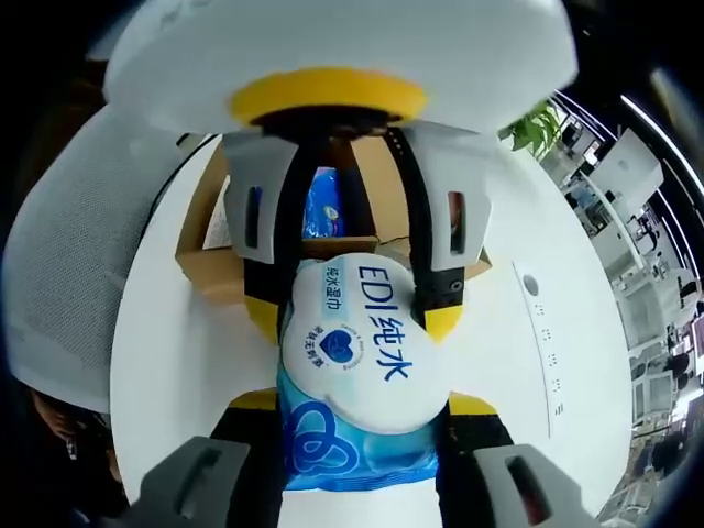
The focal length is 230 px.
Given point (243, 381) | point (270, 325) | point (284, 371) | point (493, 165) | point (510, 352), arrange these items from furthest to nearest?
point (493, 165) > point (510, 352) > point (243, 381) > point (270, 325) > point (284, 371)

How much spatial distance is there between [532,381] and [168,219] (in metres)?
0.551

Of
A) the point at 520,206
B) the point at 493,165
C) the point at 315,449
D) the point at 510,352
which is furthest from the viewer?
the point at 493,165

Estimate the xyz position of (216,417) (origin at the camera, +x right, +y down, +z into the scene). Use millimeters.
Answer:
(-131, 120, 152)

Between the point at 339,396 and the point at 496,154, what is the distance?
2.619 feet

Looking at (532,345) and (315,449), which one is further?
(532,345)

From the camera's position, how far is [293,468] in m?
0.065

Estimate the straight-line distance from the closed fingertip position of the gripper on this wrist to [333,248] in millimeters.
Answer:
92

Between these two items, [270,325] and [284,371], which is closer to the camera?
[284,371]

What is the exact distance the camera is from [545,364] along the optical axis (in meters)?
0.250

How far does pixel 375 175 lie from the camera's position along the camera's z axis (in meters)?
0.211

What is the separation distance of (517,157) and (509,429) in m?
0.888

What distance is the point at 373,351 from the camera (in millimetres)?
92

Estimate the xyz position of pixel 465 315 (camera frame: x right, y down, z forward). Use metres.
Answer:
(0.124, 0.038, 0.258)

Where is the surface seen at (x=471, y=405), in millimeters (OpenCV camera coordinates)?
(47, 52, 81)

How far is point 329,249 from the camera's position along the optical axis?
0.160 m

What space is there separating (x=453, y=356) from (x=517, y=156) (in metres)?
0.864

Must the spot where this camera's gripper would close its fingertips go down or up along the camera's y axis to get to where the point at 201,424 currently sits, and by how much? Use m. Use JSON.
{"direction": "down", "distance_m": 0.073}

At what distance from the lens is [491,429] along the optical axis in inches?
2.50

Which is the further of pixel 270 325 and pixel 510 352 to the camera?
pixel 510 352

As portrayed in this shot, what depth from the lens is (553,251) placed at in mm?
390

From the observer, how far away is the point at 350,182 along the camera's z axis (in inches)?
8.74

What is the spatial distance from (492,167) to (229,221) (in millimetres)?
638

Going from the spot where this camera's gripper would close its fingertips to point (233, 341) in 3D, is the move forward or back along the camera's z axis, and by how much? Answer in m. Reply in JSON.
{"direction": "forward", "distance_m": 0.062}

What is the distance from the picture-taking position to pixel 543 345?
26.4 cm

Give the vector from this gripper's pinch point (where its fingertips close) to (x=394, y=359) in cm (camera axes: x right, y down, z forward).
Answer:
(0.2, -2.4, -3.6)

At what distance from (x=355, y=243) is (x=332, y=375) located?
0.331 ft
